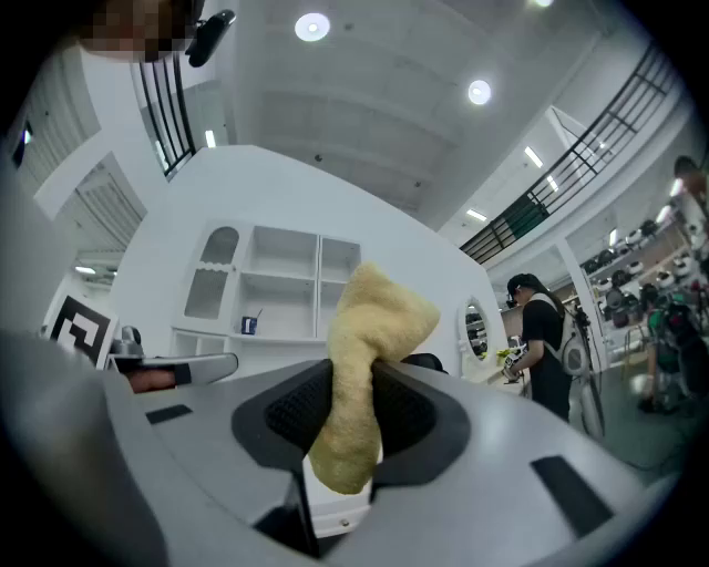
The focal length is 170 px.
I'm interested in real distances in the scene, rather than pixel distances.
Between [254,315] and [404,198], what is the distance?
5.009 metres

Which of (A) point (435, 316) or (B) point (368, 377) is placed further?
(A) point (435, 316)

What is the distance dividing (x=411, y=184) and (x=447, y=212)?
124.1 centimetres

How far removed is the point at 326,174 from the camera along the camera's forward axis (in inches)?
71.99

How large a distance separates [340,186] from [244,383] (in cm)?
205.6

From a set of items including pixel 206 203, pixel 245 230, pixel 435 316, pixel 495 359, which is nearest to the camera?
pixel 435 316

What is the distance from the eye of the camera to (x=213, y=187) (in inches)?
44.25

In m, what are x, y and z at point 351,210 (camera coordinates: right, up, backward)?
(-0.033, 0.704, -1.609)

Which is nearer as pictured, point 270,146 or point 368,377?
point 368,377

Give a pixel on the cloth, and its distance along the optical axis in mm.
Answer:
[370,331], 107 mm

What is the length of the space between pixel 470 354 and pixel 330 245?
1410 millimetres

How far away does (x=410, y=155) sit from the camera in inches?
135.20

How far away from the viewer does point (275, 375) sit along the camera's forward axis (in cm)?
7.3

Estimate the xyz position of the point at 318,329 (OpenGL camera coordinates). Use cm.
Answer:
(-17.8, -23.8, -79.0)

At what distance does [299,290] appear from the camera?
1.009m

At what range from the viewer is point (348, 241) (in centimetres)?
108.4

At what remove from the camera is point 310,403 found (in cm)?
7.9

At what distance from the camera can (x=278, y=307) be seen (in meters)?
0.982
